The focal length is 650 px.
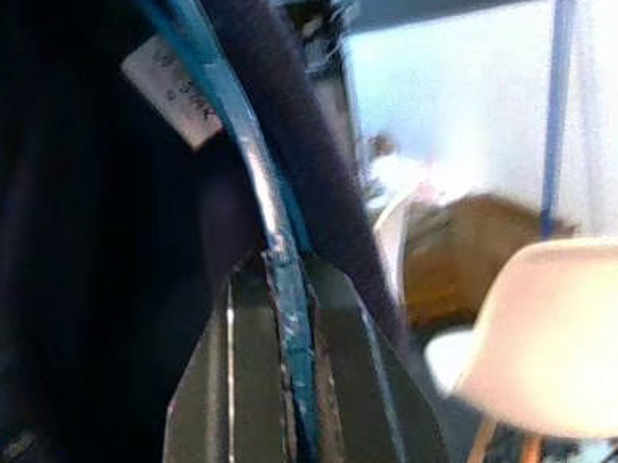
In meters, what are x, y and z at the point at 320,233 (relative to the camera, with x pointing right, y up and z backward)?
(0.002, 0.000, -0.112)

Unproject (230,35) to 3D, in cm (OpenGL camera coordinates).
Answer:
(-1.3, 3.3, -10.5)

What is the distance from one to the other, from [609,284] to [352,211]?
0.87 m

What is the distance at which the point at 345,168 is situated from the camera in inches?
4.53

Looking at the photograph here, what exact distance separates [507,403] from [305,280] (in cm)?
100.5

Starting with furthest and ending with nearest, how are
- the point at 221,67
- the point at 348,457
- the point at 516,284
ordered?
the point at 516,284
the point at 221,67
the point at 348,457

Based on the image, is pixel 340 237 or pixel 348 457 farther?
pixel 340 237

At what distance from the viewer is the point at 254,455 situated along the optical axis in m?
0.07

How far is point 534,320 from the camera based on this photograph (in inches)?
37.00

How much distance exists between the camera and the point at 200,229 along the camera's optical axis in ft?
0.43

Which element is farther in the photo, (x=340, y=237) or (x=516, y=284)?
(x=516, y=284)

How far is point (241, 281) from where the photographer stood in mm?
87

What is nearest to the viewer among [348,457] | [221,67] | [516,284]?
[348,457]

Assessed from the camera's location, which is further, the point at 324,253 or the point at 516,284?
the point at 516,284

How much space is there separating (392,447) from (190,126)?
0.07 metres

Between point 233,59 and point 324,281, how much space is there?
41mm

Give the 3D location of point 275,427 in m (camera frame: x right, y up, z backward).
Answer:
(-0.004, -0.021, -0.070)

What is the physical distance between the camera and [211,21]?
0.10 meters

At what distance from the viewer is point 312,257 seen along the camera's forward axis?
0.310 feet

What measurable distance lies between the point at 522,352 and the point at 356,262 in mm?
917

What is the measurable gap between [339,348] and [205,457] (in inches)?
0.82

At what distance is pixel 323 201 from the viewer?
111 mm

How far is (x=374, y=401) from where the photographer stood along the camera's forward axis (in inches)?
2.91
